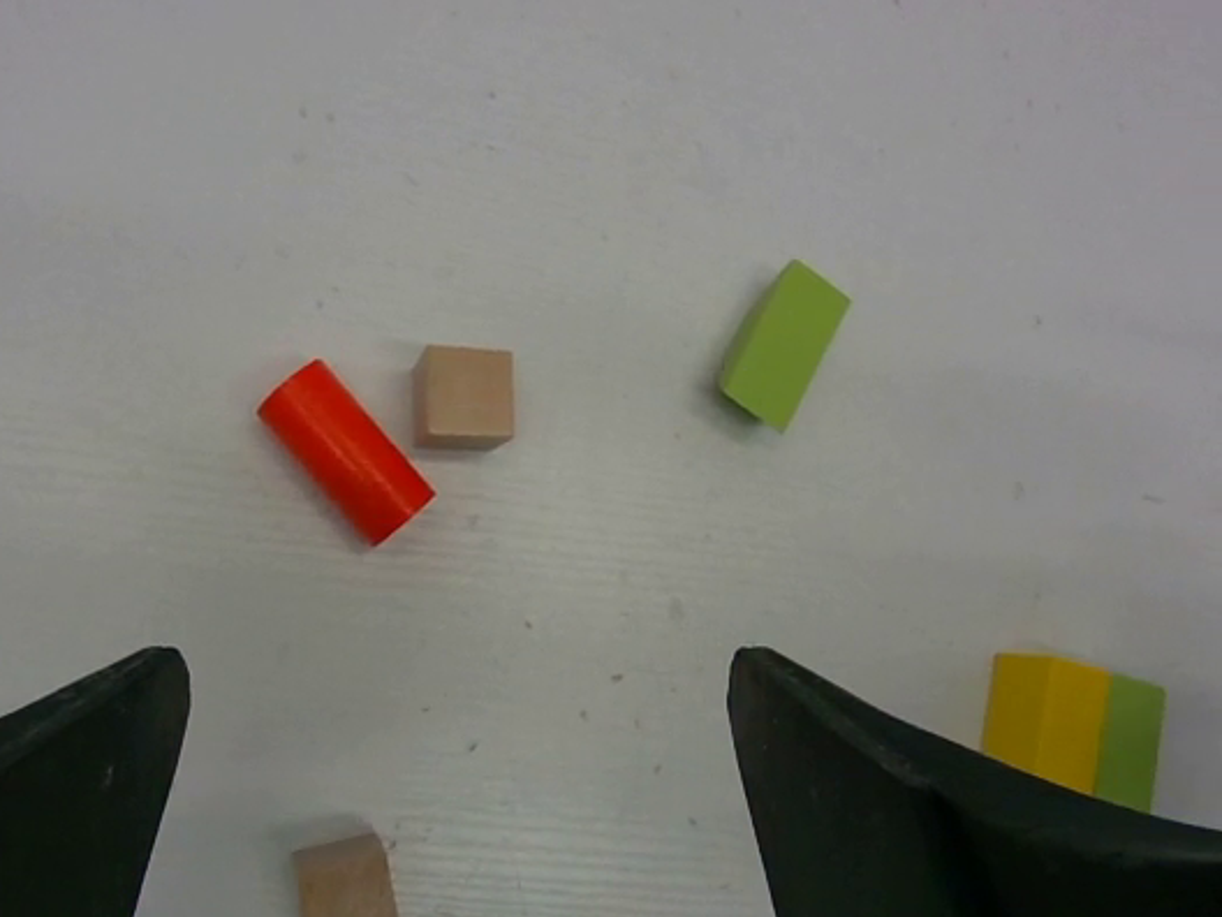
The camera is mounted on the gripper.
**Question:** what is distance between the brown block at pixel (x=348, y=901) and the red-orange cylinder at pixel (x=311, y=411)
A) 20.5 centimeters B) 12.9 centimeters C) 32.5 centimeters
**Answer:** B

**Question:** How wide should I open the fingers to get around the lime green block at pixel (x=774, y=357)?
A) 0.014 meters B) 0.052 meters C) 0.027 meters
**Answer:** C

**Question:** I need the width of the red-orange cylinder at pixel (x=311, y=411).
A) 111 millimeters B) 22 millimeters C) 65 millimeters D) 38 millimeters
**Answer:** B

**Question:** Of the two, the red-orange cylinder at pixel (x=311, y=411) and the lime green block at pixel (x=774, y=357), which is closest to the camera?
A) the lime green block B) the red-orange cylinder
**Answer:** B

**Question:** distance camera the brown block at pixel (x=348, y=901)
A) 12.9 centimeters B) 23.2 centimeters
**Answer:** B

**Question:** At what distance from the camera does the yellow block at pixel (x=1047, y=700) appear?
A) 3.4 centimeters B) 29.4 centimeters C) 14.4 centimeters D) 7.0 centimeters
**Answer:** B

